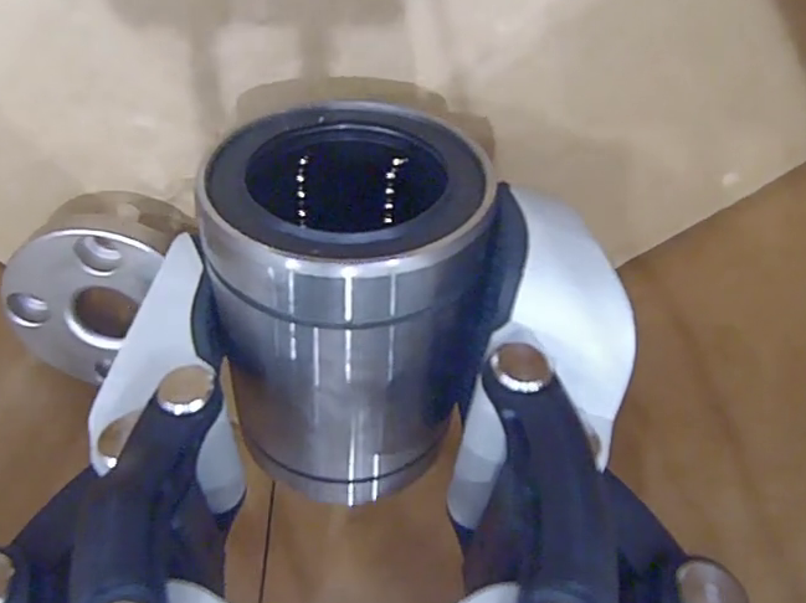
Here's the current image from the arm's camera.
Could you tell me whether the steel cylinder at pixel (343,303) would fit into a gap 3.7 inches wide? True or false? true
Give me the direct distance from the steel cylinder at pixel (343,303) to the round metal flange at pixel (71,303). 3.9 inches
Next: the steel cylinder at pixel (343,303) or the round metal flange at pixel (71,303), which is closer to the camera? the steel cylinder
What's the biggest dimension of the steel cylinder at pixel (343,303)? 3.0 inches
